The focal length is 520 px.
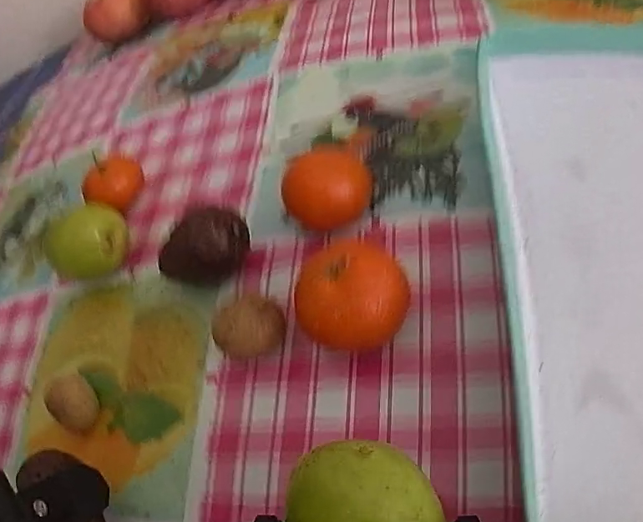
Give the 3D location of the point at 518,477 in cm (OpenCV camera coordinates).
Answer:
(6.0, 6.4, 13.7)

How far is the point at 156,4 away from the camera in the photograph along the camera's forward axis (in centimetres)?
41.0

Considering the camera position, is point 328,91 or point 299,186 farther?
point 328,91

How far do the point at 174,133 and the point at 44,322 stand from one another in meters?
0.133

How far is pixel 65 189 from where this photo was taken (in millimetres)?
321

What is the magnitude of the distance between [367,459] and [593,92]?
0.204 meters

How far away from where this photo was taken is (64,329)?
0.244 m

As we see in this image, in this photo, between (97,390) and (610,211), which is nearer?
(610,211)

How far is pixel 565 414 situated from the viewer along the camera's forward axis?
14.1cm

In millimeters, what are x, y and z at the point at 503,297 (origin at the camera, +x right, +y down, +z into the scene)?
(64, 11, 174)

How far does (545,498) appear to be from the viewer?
129mm

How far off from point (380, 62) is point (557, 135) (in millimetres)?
110

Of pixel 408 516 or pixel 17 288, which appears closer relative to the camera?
pixel 408 516

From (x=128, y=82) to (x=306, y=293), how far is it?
296mm

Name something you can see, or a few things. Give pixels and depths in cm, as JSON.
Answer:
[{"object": "green fruit", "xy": [88, 239], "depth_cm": 22.9}]

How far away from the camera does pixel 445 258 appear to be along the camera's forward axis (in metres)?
0.190

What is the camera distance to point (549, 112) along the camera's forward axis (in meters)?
0.212

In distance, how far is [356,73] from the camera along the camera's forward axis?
272 millimetres
